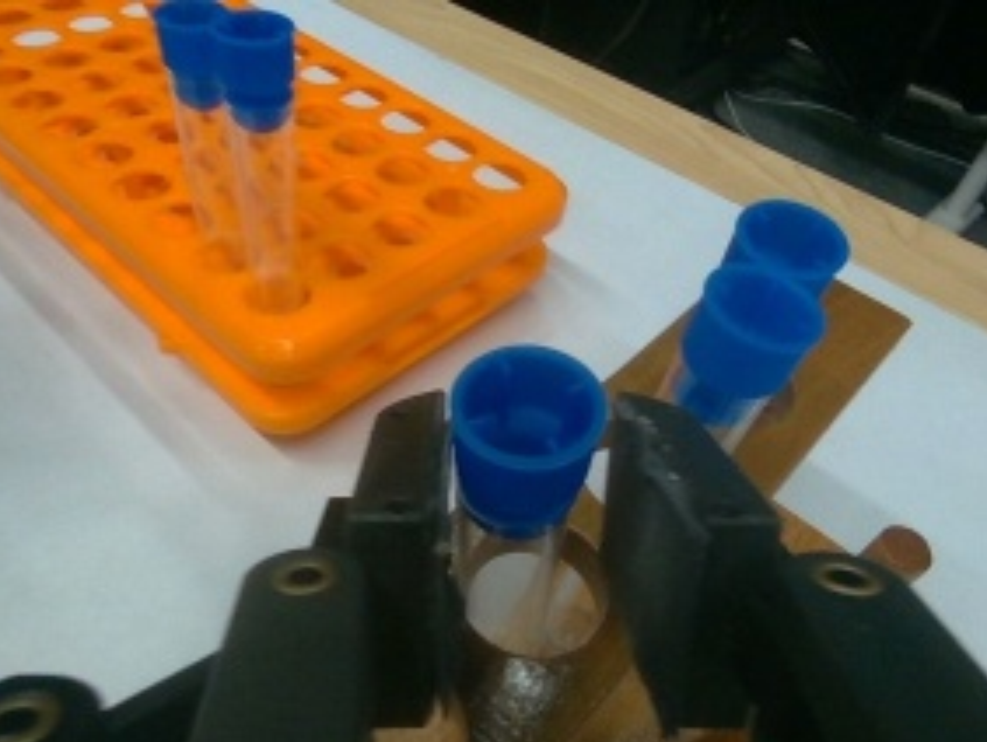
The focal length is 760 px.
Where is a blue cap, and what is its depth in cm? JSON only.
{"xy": [530, 407], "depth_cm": 8.0}
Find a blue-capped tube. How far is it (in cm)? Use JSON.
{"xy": [250, 113], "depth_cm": 15.6}
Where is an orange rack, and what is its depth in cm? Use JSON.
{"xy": [425, 208], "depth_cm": 23.4}
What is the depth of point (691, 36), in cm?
148.9
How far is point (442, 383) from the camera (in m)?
0.253
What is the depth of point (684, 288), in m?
0.295
